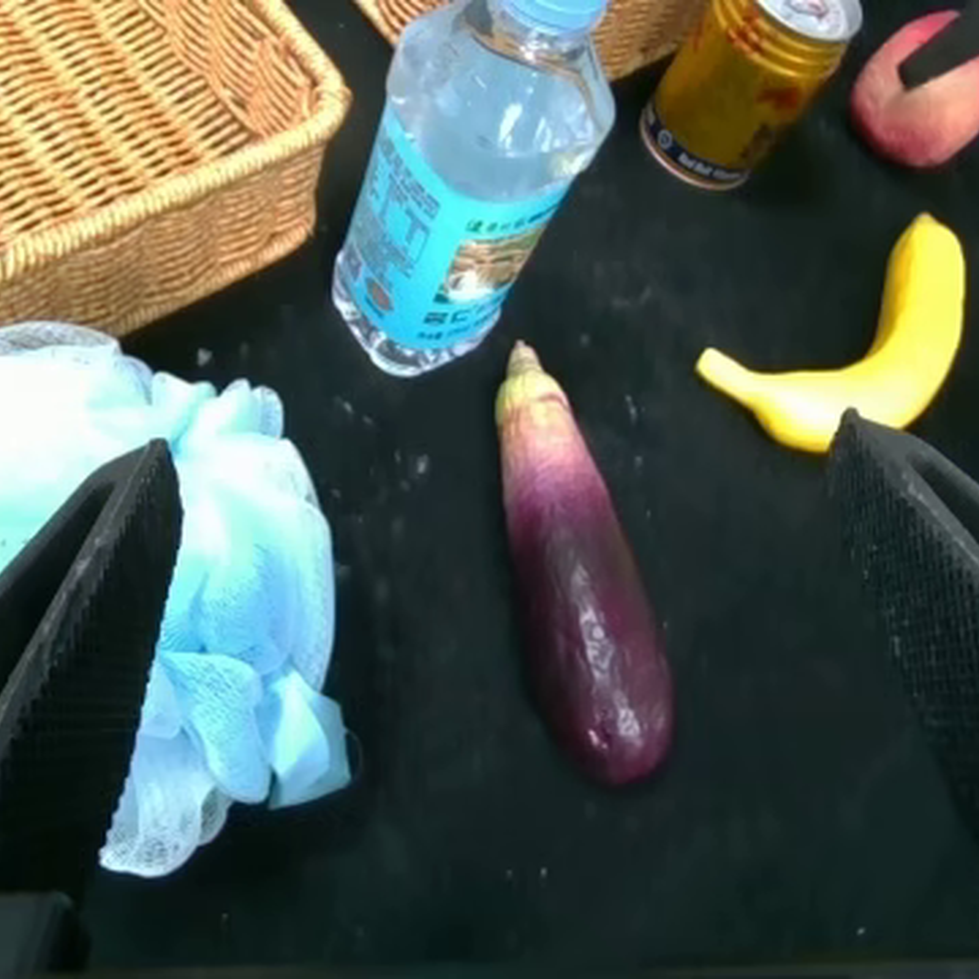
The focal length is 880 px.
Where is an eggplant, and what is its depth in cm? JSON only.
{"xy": [596, 662], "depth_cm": 28.4}
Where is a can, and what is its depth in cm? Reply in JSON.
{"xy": [760, 55], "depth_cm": 38.3}
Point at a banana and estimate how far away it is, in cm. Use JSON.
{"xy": [887, 384], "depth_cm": 38.2}
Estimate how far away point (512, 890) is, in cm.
27.7
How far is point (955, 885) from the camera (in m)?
0.319
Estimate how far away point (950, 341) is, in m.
0.404
